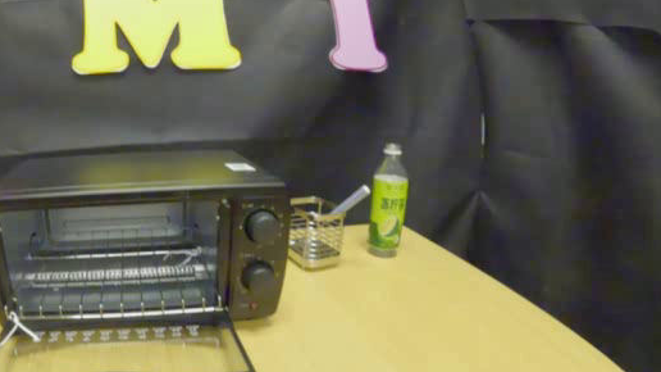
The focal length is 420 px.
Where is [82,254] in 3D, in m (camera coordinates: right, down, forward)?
(-0.325, 0.101, 0.477)

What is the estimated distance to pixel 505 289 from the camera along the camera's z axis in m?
0.64

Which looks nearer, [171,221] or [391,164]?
[171,221]

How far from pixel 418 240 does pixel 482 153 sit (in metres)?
0.49

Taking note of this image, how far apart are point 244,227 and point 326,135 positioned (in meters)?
0.57

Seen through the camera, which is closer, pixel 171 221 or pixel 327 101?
pixel 171 221

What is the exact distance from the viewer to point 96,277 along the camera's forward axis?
1.428 feet

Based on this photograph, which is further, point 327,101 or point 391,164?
point 327,101

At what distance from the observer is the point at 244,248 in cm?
42.8

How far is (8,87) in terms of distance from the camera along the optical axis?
0.61m

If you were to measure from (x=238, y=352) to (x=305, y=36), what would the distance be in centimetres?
76.7

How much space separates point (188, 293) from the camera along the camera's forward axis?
44.9 cm

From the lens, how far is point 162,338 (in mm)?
399

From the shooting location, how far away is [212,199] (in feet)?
1.33

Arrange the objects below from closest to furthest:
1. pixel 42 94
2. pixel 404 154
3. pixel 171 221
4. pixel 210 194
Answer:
pixel 210 194
pixel 171 221
pixel 42 94
pixel 404 154

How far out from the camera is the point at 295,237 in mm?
642

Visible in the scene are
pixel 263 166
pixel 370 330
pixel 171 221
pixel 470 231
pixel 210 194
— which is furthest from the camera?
pixel 470 231

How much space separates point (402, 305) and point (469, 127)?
0.75 meters

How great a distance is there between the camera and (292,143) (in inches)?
36.03

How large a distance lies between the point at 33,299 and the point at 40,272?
0.203 ft

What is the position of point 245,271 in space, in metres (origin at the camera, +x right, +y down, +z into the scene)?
(-0.089, 0.104, 0.434)

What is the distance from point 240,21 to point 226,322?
2.340 ft

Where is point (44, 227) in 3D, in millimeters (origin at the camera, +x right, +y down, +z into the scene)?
(-398, 60, 487)
